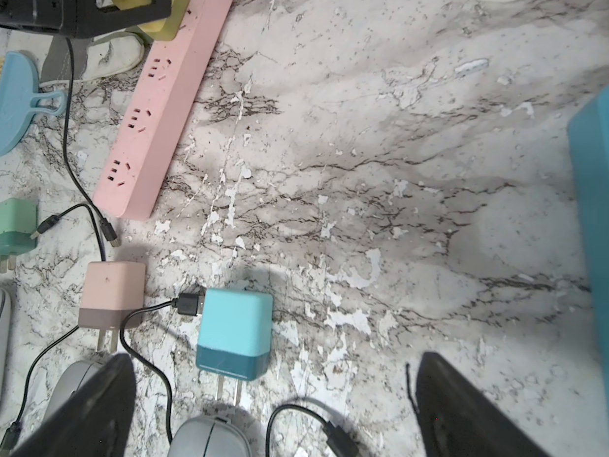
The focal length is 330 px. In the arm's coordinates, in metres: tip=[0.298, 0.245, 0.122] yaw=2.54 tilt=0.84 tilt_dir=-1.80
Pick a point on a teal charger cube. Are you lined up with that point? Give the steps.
Teal charger cube: pixel (235, 328)
Where the gripper would land, going straight down: (341, 335)
Offset right in the picture ≈ -0.057 m
Offset up in the picture ≈ 0.004 m
Picture right, in the arm's axes = (cos(yaw), sin(yaw)) = (cos(2.54), sin(2.54)) = (-0.824, 0.566)
Picture up, in the arm's axes = (-sin(yaw), cos(yaw)) = (-0.566, -0.824)
Move = offset right · picture right + offset up · picture up = -0.057 · (-0.824, 0.566) + 0.004 · (-0.566, -0.824) = (0.045, -0.036) m
New position = tip + move = (0.298, 0.245) + (0.045, -0.036) = (0.343, 0.209) m
Distance to move = √(0.045² + (-0.036)²) = 0.058 m
Lined up (within 0.02 m)? 0.058 ≥ 0.02, so no
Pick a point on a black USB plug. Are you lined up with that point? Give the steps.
Black USB plug: pixel (188, 304)
Where the gripper would land, going straight down: (341, 335)
Offset right in the picture ≈ -0.103 m
Offset up in the picture ≈ 0.016 m
Picture right, in the arm's axes = (cos(yaw), sin(yaw)) = (cos(2.54), sin(2.54)) = (-0.824, 0.566)
Picture up, in the arm's axes = (-sin(yaw), cos(yaw)) = (-0.566, -0.824)
Move = offset right · picture right + offset up · picture up = -0.103 · (-0.824, 0.566) + 0.016 · (-0.566, -0.824) = (0.076, -0.071) m
New position = tip + move = (0.298, 0.245) + (0.076, -0.071) = (0.374, 0.174) m
Distance to move = √(0.076² + (-0.071)²) = 0.104 m
Lined up (within 0.02 m)? 0.104 ≥ 0.02, so no
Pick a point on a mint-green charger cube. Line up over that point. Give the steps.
Mint-green charger cube: pixel (11, 228)
Where the gripper would land, going straight down: (341, 335)
Offset right in the picture ≈ -0.290 m
Offset up in the picture ≈ 0.075 m
Picture right, in the arm's axes = (cos(yaw), sin(yaw)) = (cos(2.54), sin(2.54)) = (-0.824, 0.566)
Picture up, in the arm's axes = (-sin(yaw), cos(yaw)) = (-0.566, -0.824)
Move = offset right · picture right + offset up · picture up = -0.290 · (-0.824, 0.566) + 0.075 · (-0.566, -0.824) = (0.197, -0.226) m
New position = tip + move = (0.298, 0.245) + (0.197, -0.226) = (0.495, 0.019) m
Distance to move = √(0.197² + (-0.226)²) = 0.300 m
Lined up already (within 0.02 m)? 0.300 ≥ 0.02, so no
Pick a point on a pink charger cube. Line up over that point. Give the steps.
Pink charger cube: pixel (110, 297)
Where the gripper would land, going straight down: (341, 335)
Offset right in the picture ≈ -0.158 m
Offset up in the picture ≈ 0.019 m
Picture right, in the arm's axes = (cos(yaw), sin(yaw)) = (cos(2.54), sin(2.54)) = (-0.824, 0.566)
Picture up, in the arm's axes = (-sin(yaw), cos(yaw)) = (-0.566, -0.824)
Move = offset right · picture right + offset up · picture up = -0.158 · (-0.824, 0.566) + 0.019 · (-0.566, -0.824) = (0.119, -0.105) m
New position = tip + move = (0.298, 0.245) + (0.119, -0.105) = (0.417, 0.140) m
Distance to move = √(0.119² + (-0.105)²) = 0.159 m
Lined up already (within 0.02 m)? 0.159 ≥ 0.02, so no
